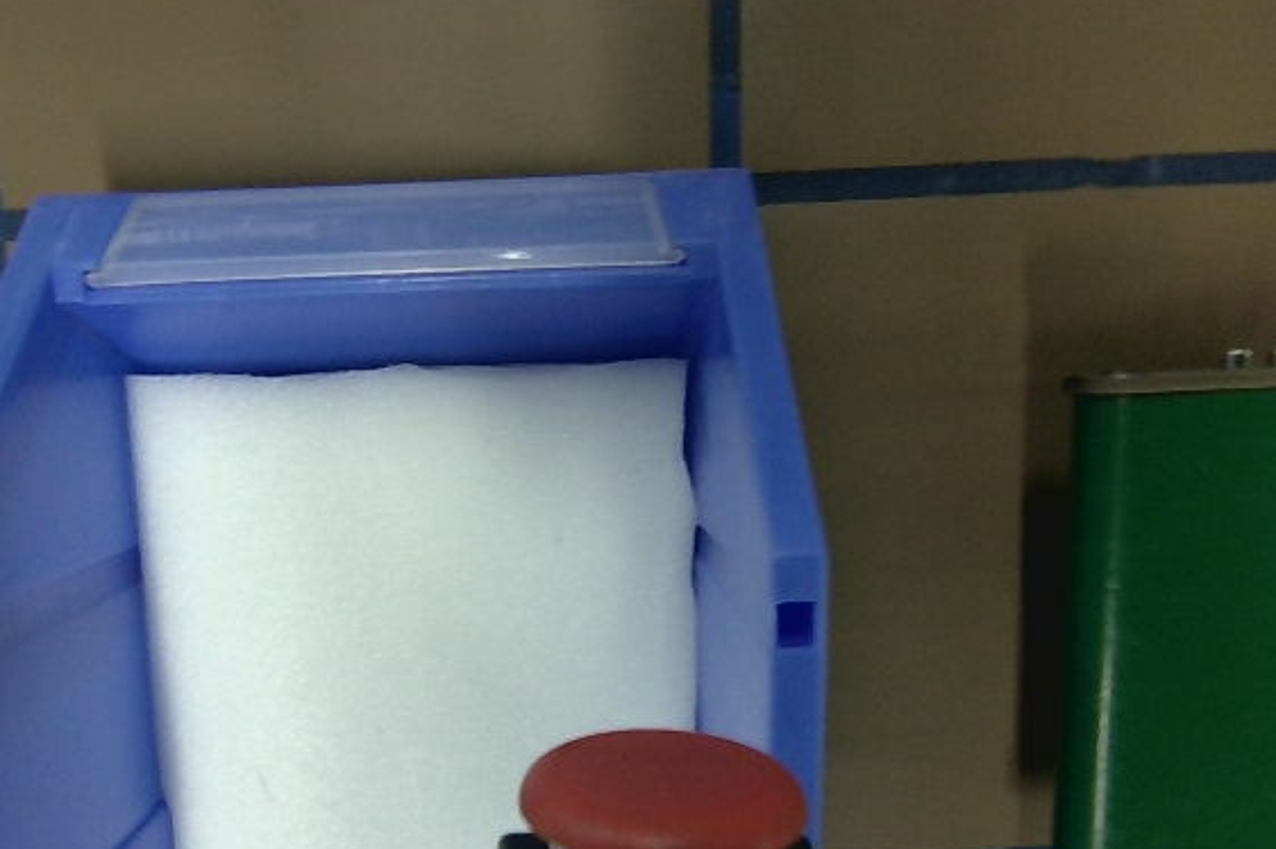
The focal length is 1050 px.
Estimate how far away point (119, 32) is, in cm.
33.0
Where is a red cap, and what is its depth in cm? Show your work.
Position in the image: (661, 800)
Edges: (521, 812), (804, 812)
Apparent size = 804 - 521 = 283 px
Actual size ≈ 4.0 cm
Depth = focal length * actual size / apparent size = 1050 * 4.0 / 283 = 14.8 cm
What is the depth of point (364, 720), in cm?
33.5
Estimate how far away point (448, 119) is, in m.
0.338
